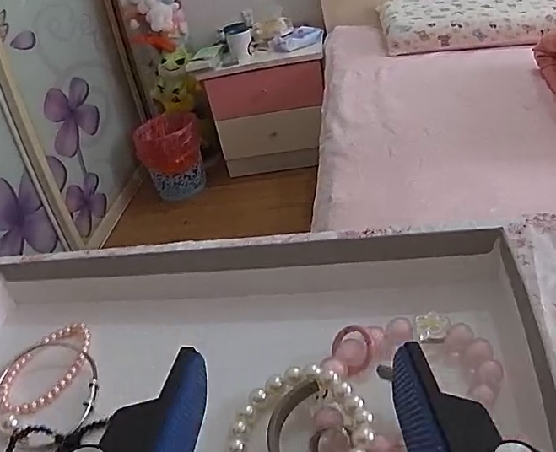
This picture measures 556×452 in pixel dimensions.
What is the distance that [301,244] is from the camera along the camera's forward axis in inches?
10.94

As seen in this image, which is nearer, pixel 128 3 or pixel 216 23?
pixel 128 3

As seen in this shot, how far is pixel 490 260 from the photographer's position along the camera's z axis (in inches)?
9.94

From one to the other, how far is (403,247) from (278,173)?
177.0 centimetres

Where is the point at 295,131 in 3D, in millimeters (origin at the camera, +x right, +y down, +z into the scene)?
(65, -352, 1914)

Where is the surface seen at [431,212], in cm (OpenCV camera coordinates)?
(26.1, -2.2, 86.2)

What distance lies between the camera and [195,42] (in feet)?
6.992

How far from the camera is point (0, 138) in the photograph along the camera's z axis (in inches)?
54.50

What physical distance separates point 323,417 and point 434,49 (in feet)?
5.069

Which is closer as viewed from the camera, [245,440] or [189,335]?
[245,440]

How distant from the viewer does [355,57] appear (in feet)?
5.325

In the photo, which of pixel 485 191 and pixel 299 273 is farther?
pixel 485 191

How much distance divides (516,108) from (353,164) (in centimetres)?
44.1

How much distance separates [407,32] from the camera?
60.17 inches

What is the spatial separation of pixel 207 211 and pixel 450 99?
3.297 feet

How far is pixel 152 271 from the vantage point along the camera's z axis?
0.302m

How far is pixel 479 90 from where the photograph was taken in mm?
1232

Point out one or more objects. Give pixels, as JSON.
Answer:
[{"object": "white pearl bracelet", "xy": [293, 439]}, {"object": "pale pink round-bead bracelet", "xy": [457, 355]}]
